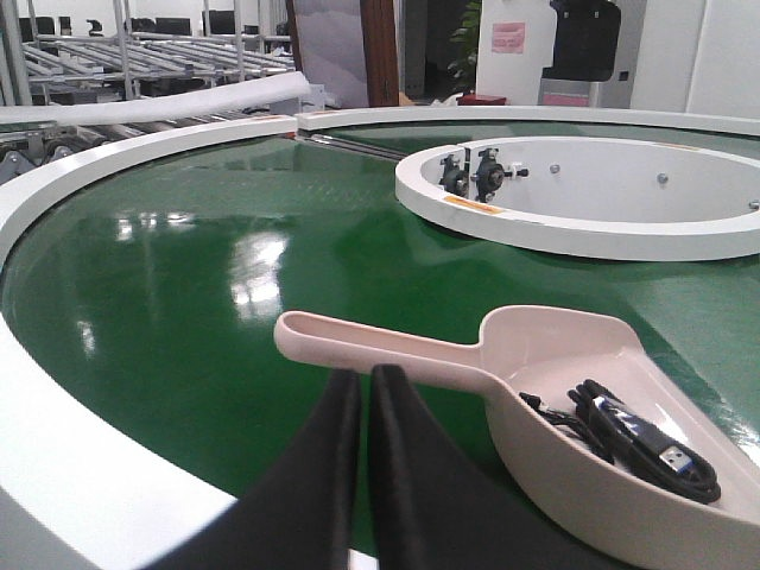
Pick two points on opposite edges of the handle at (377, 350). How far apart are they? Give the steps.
Actual size ≈ 11.6 cm
Opposite edges: (275, 331), (485, 371)
Size in pixels = √((485 - 275)² + (371 - 331)²) = 214 px
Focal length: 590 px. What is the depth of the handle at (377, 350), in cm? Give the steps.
Distance = focal length · actual size / size in pixels = 590 · 11.6 / 214 = 32.0 cm
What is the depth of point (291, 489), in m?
0.074
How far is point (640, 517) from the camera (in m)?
0.260
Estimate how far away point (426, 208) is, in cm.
76.8
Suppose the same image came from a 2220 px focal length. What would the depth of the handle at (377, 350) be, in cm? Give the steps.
Distance = focal length · actual size / size in pixels = 2220 · 11.6 / 214 = 120.3 cm
